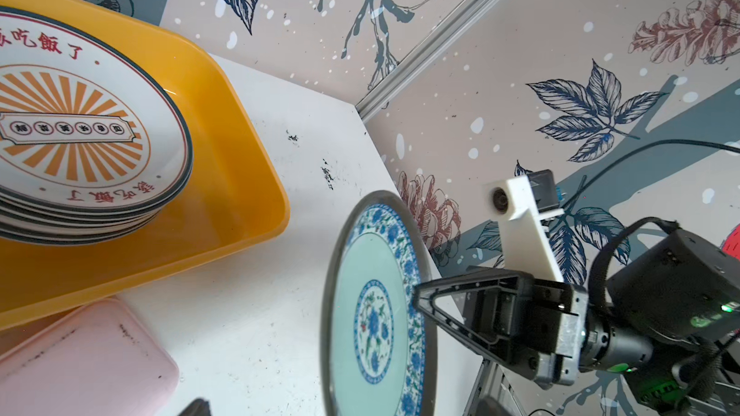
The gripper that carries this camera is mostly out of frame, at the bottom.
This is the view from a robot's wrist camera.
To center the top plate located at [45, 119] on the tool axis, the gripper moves 22.8 cm left and 5.4 cm up.
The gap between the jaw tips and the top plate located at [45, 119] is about 30.4 cm.
